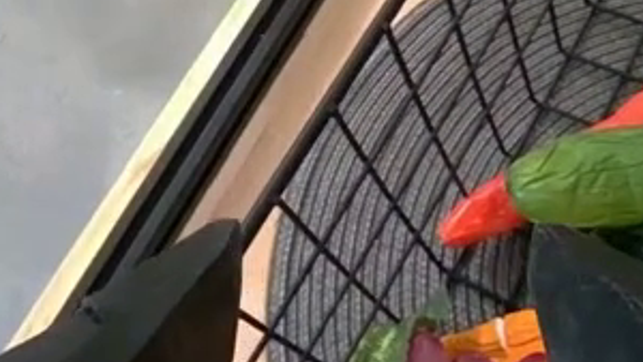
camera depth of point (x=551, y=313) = 99 mm.
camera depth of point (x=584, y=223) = 224 mm.
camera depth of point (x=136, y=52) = 1410 mm.
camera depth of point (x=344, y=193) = 306 mm.
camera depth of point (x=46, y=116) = 1396 mm.
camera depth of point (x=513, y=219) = 259 mm.
